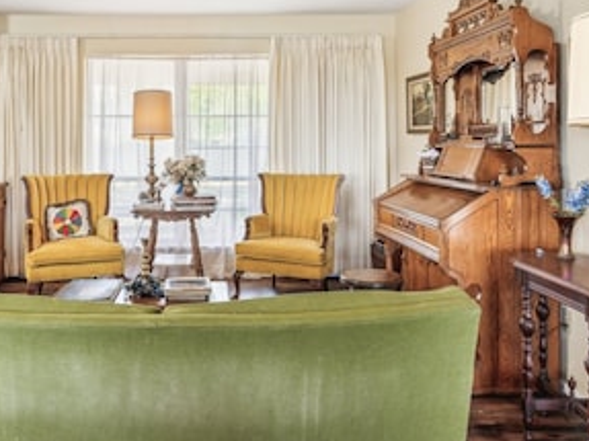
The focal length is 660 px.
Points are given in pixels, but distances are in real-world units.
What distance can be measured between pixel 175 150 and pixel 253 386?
416 cm

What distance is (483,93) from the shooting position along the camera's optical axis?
3911mm

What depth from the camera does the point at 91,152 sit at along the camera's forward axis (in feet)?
18.3

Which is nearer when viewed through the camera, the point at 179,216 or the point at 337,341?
the point at 337,341

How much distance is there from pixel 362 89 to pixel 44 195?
282cm

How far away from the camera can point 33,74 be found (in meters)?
5.36

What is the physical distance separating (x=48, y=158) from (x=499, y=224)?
3.87 metres

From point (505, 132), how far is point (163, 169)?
3020 millimetres

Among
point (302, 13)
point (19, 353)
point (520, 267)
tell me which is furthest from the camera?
point (302, 13)

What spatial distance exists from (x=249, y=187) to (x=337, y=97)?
1096 mm

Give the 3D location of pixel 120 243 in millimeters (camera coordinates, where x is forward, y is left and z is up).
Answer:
(5247, 1439, -183)

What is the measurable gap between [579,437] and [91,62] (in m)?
4.55

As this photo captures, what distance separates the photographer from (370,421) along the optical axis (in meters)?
1.86

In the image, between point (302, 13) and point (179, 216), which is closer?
point (179, 216)

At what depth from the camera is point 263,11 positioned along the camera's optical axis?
5.39 m

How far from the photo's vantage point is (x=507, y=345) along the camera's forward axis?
3.26 meters

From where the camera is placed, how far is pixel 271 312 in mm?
1769

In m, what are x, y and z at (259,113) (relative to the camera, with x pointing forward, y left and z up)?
(5.75, 0.32, 0.94)

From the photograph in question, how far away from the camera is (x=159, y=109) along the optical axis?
4.88 meters

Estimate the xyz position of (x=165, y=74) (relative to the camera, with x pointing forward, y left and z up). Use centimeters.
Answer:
(561, 114, 128)

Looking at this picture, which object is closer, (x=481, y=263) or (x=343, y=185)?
(x=481, y=263)

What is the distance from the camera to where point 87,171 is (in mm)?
5557

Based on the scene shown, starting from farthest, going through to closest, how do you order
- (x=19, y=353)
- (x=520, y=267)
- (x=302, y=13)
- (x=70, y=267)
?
(x=302, y=13) → (x=70, y=267) → (x=520, y=267) → (x=19, y=353)
